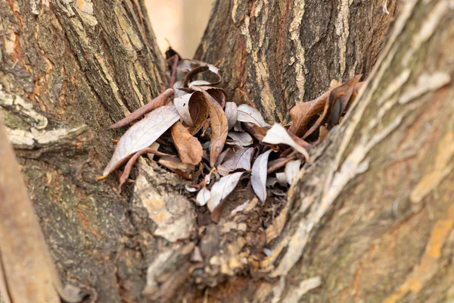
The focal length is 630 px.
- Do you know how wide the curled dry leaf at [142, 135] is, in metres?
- 0.020 m, roughly.
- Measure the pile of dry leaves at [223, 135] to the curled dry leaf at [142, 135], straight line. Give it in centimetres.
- Looks like 6.5 cm.
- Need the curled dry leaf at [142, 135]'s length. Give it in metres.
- It measures roughly 0.078 m.
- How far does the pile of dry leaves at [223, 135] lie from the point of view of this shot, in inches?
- Estimated at 19.8 in.
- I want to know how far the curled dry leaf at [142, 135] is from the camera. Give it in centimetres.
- Maybe 48.9 cm.
